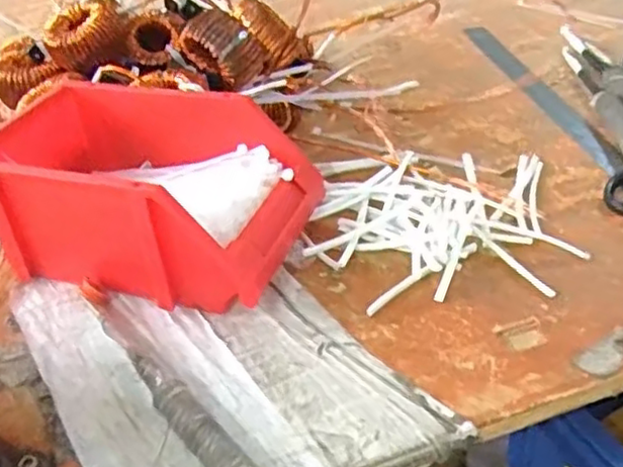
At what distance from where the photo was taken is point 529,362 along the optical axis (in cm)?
46.9

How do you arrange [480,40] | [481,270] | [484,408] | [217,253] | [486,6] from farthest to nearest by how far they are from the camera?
1. [486,6]
2. [480,40]
3. [481,270]
4. [217,253]
5. [484,408]

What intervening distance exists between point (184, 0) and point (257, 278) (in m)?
0.437

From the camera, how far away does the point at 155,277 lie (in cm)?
51.9

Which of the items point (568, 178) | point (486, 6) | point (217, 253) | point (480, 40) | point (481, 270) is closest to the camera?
point (217, 253)

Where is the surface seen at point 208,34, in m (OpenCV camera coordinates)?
(-0.097, -0.187, 0.660)

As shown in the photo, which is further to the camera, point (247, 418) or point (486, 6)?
point (486, 6)

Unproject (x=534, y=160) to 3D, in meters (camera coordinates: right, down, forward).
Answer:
(0.205, -0.067, 0.652)

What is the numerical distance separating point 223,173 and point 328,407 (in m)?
0.208

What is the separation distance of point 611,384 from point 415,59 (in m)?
0.524

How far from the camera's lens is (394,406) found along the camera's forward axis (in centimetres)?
44.6

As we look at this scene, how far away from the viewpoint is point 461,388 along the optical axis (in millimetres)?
456

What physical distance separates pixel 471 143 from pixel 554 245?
0.178m

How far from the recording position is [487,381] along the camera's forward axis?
45.9 cm

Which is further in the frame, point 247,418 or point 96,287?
point 96,287

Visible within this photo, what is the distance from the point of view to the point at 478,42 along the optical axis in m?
0.871

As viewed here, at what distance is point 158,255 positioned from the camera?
502 mm

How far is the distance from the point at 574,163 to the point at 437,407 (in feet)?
1.052

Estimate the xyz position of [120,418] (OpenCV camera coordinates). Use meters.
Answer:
(-0.124, 0.121, 0.454)

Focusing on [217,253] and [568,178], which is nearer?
[217,253]

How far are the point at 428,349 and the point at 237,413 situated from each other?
13.7 centimetres

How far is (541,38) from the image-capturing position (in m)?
0.885

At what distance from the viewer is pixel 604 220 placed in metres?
0.579
